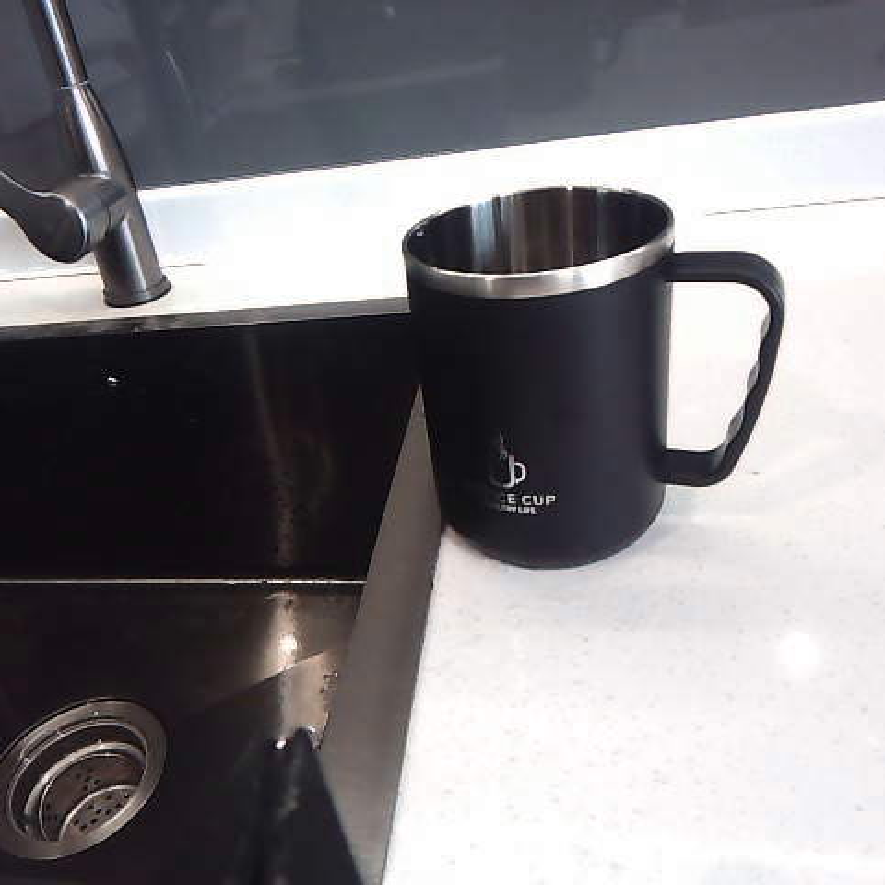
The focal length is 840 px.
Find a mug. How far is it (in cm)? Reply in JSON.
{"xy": [544, 388], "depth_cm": 25.5}
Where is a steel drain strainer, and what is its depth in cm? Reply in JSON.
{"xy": [72, 775], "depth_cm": 45.2}
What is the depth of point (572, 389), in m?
0.26
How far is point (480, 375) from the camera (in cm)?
26.0
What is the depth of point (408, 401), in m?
0.50
